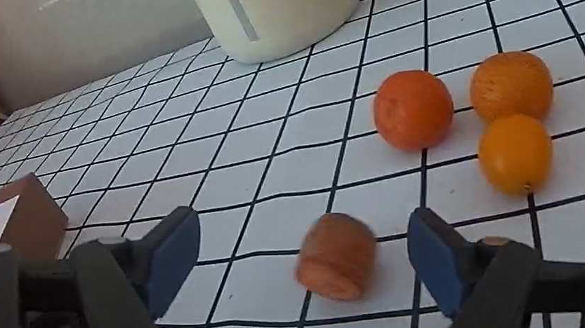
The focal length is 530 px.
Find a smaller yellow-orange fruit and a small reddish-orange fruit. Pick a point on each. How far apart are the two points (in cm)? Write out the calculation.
Smaller yellow-orange fruit: pixel (515, 153), depth: about 18.7 cm
Small reddish-orange fruit: pixel (338, 257), depth: about 18.5 cm
Gap in the image plane: about 7.7 cm
Depth gap = 18.7 - 18.5 = 0.2 cm
Distance = sqrt(gap in the image plane^2 + depth gap^2) = sqrt(7.7^2 + 0.2^2) = 7.7 cm
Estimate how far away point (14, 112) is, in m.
0.687
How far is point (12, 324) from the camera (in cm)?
6.0
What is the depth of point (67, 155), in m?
0.456
